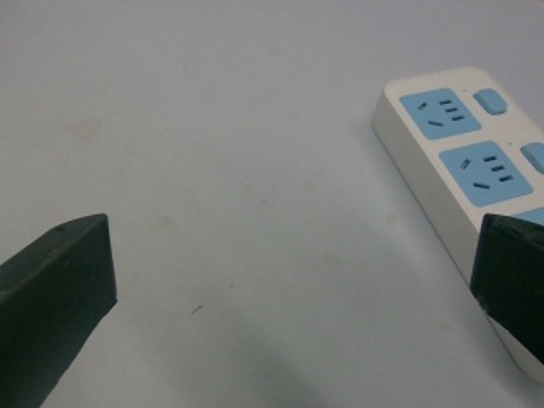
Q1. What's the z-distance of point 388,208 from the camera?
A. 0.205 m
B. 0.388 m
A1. A. 0.205 m

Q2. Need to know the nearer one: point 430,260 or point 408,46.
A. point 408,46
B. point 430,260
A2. B. point 430,260

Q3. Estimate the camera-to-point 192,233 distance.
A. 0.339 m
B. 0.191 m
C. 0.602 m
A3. B. 0.191 m

